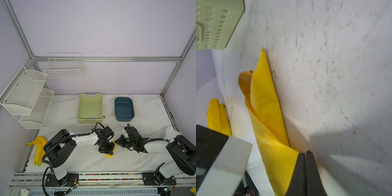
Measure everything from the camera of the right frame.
wrist view, fingers at the napkin at (268, 110), up or down? Tell me briefly. -> Needs to go up.
How much more forward travel do the fingers need to be level with the napkin at (268, 110)? Tell me briefly. -> Still 3.9 cm.
Looking at the image, does the napkin at (268, 110) sit to the right of the end effector? -> No
